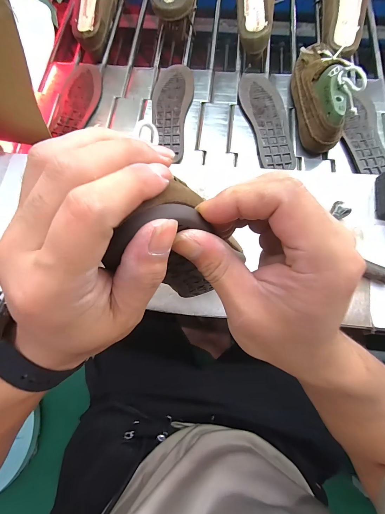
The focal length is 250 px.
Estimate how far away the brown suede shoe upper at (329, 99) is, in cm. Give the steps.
Edges: (321, 43), (321, 154)
Real size ≈ 21.5 cm
Size in the image = 154 - 43 = 111 px
Distance = focal length * real size / size in the image = 250 * 21.5 / 111 = 48.4 cm
